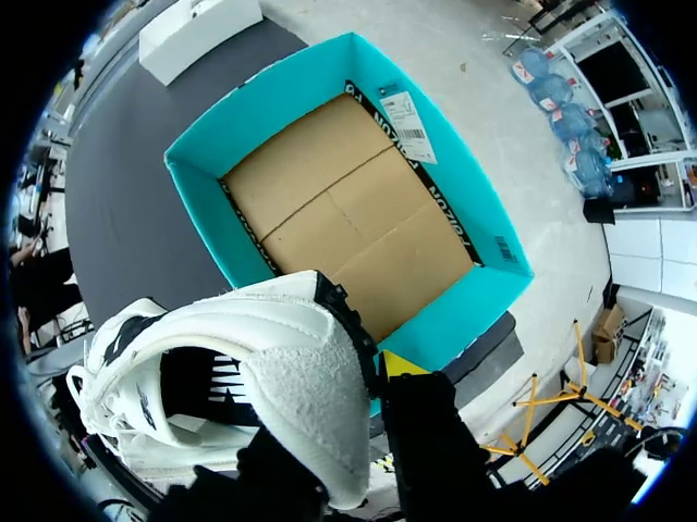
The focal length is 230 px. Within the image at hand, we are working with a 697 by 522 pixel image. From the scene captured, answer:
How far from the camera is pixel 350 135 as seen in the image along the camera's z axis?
13.06 inches

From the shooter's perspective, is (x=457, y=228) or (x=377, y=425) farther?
(x=377, y=425)

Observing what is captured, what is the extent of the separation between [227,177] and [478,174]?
0.38 metres

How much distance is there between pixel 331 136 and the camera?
1.080 feet

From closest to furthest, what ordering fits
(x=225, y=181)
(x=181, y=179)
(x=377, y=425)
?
(x=181, y=179) < (x=225, y=181) < (x=377, y=425)

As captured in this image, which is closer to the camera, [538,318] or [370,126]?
[370,126]

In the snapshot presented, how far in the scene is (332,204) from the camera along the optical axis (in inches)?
13.59

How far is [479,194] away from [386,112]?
0.593ft

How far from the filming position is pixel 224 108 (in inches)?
7.22

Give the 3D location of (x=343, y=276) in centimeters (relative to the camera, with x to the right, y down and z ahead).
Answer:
(-3.3, 1.4, 35.7)

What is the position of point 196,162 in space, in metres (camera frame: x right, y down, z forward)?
(-0.234, -0.146, 0.229)

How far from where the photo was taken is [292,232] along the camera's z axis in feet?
1.12

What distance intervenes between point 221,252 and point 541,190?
6.093 feet

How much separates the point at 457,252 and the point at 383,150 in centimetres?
21.3

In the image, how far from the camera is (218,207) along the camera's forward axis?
253 millimetres

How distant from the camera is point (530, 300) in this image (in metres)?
1.30

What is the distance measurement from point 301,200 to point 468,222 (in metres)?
0.26

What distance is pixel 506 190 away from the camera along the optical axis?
3.948 ft

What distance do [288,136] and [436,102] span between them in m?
1.25

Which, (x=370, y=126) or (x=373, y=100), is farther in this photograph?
(x=370, y=126)

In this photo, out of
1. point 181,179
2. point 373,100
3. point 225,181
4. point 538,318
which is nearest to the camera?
point 181,179

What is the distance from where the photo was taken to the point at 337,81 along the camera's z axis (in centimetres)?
27.2

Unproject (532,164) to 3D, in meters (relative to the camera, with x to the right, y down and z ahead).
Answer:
(1.212, -0.748, 1.208)
